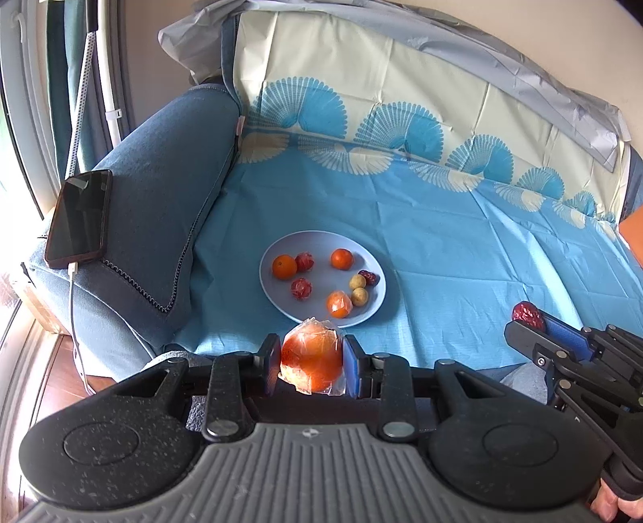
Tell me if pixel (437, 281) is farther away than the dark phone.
Yes.
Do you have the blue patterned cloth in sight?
Yes.
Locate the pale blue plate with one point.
(372, 258)
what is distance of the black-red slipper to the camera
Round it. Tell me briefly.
I don't see a black-red slipper.
